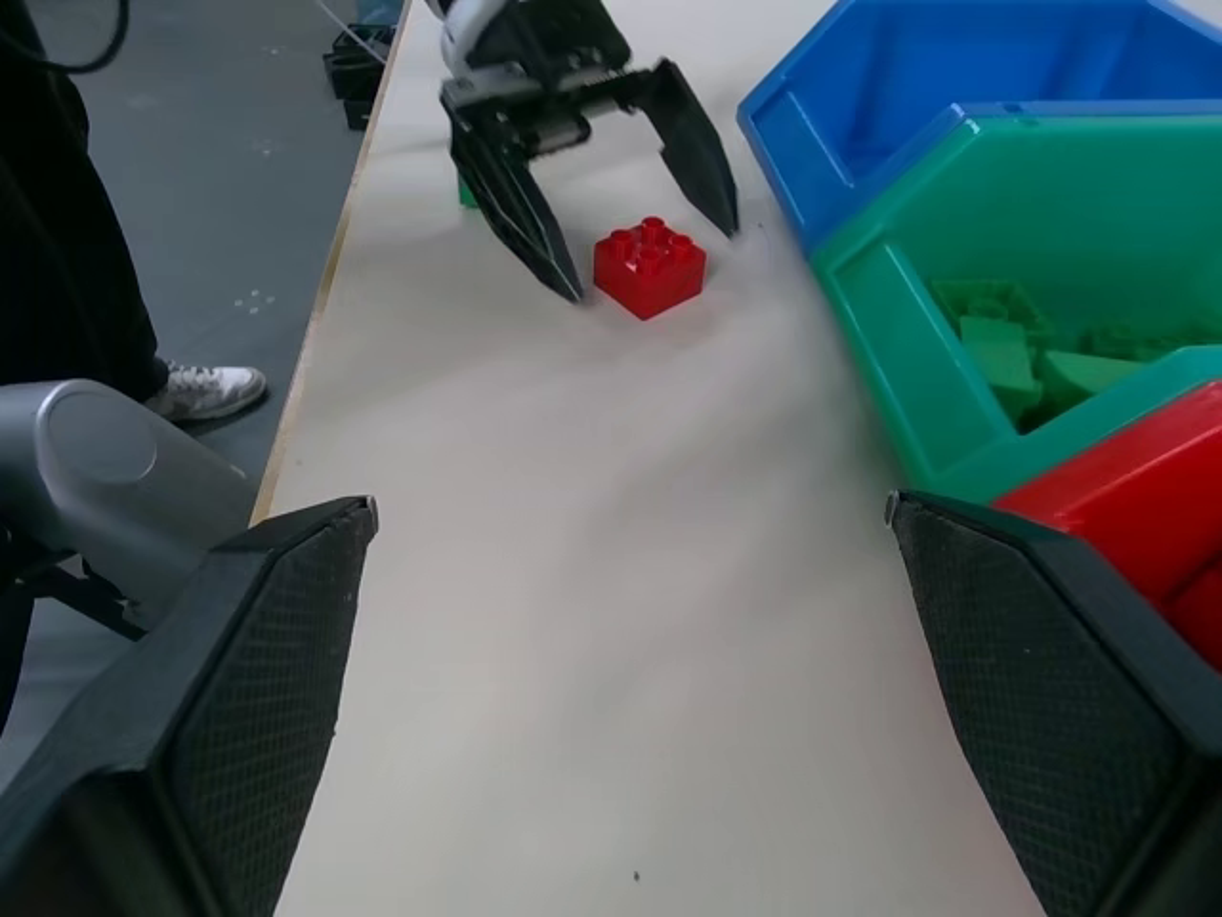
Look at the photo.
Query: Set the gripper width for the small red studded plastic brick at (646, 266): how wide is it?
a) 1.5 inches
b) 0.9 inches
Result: a
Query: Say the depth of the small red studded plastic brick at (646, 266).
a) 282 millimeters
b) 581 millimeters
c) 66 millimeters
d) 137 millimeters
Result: a
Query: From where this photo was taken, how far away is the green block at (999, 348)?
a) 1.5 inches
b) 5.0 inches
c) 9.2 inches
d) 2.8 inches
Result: c
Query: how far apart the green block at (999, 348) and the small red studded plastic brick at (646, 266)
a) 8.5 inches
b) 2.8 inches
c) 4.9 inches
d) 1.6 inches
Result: c
